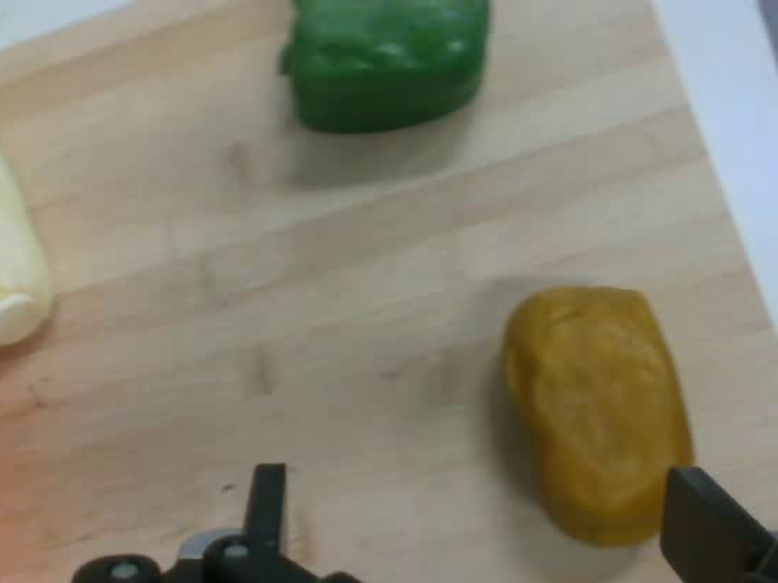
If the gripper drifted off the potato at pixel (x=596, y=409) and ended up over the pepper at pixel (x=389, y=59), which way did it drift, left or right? left
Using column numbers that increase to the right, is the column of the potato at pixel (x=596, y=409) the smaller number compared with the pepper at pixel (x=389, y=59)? no
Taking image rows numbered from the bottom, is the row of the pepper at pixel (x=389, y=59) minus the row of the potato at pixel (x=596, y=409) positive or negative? positive
